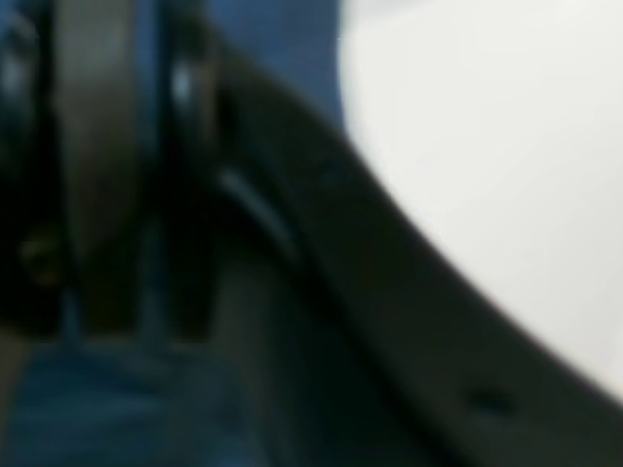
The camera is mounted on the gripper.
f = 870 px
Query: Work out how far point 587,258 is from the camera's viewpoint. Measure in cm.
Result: 28.2
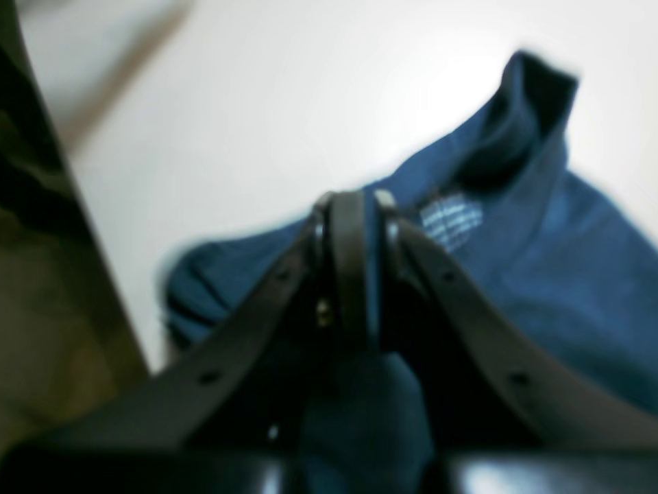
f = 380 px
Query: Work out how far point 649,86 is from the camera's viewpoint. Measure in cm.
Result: 18.2
